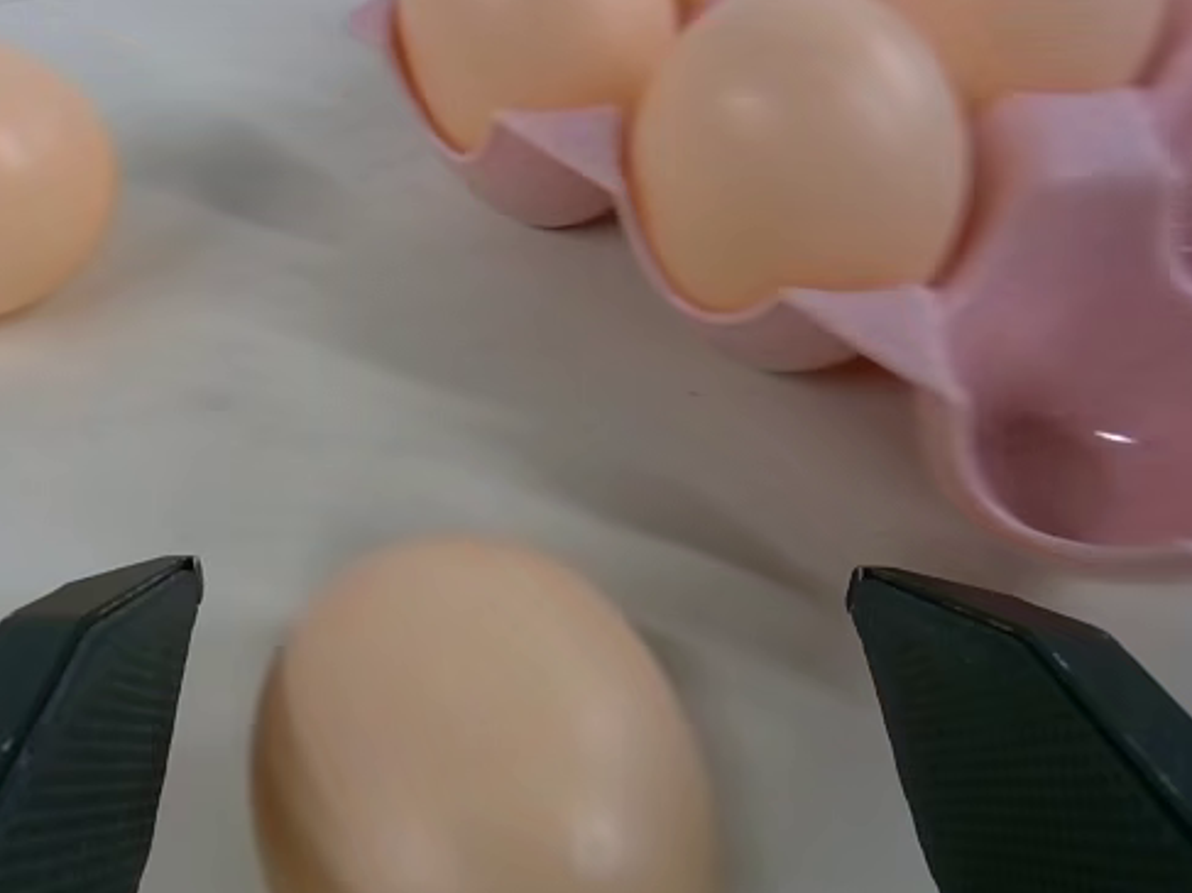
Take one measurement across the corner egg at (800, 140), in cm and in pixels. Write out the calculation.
Physical size ≈ 4.1 cm
Endpoints: (631, 167), (962, 115)
Size in pixels = √((962 - 631)² + (167 - 115)²) = 335 px
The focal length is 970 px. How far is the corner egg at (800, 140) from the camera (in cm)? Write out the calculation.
Distance from the camera = focal length · physical size / size in pixels = 970 · 4.1 / 335 = 11.9 cm
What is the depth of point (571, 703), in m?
0.084
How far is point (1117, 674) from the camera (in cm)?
6.9
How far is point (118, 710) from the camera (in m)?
0.077
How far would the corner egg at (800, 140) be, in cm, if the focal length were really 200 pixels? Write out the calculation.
Distance from the camera = focal length · physical size / size in pixels = 200 · 4.1 / 335 = 2.4 cm
